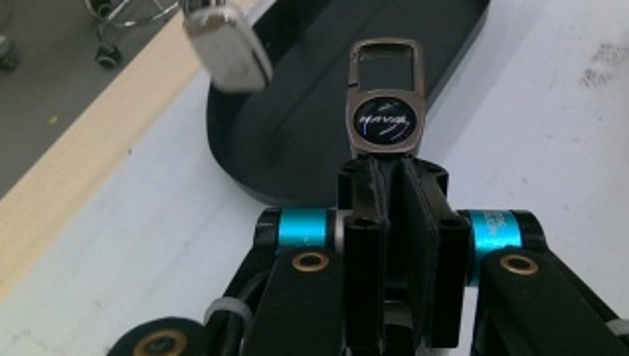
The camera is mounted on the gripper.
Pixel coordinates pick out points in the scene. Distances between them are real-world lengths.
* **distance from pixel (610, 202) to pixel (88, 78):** 1.305 meters
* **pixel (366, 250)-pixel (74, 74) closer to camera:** pixel (366, 250)
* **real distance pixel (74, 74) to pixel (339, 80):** 1.156 meters
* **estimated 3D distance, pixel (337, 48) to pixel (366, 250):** 0.312 meters
